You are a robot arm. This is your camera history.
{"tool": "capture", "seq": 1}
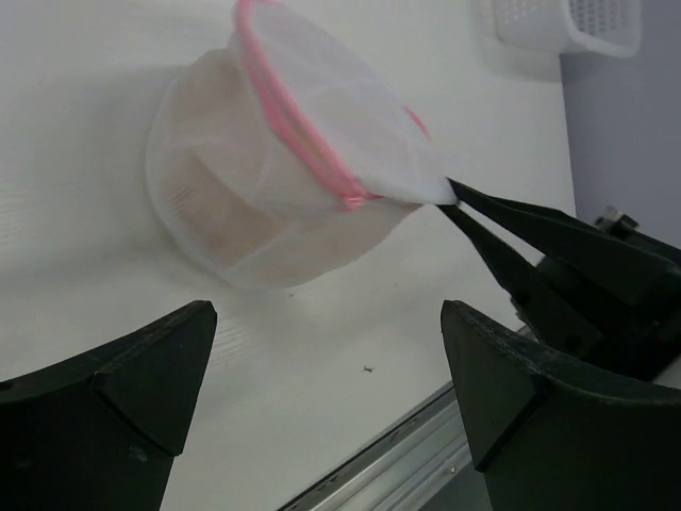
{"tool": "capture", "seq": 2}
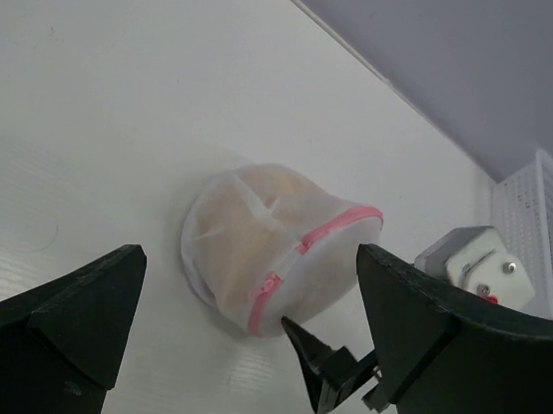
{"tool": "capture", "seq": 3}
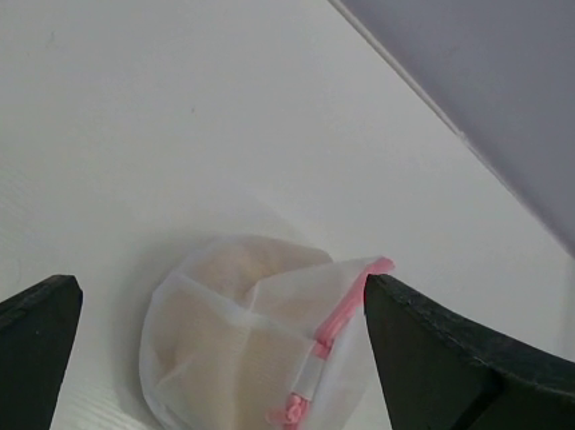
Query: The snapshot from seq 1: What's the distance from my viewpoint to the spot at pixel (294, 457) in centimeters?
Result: The spot at pixel (294, 457) sits about 36.2 centimetres away.
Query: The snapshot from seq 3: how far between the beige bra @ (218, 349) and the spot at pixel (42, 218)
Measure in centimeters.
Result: The distance is about 14.4 centimetres.
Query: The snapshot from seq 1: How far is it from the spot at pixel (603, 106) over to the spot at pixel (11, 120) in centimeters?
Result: Around 79.6 centimetres, point to point.
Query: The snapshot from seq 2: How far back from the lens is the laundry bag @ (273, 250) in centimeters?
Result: About 30.8 centimetres.
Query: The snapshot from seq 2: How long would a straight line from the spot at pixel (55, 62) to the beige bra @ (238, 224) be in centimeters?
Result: Estimated: 21.3 centimetres.
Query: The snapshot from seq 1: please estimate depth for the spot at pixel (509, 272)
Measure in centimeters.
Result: Somewhere near 20.3 centimetres.
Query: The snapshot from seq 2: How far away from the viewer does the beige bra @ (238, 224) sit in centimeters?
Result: The depth is 32.9 centimetres.
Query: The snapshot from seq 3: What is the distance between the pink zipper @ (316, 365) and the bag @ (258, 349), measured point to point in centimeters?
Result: 3.6 centimetres
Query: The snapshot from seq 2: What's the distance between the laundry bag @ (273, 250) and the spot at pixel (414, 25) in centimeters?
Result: They're about 46.0 centimetres apart.
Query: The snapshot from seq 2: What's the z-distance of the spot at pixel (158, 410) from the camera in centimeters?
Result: It's about 30.7 centimetres away.
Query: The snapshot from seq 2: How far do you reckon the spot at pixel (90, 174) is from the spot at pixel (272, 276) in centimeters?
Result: Close to 17.6 centimetres.
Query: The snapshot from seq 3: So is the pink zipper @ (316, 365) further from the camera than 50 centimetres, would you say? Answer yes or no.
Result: no
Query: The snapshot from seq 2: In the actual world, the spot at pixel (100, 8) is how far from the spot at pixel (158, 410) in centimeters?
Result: ~37.1 centimetres
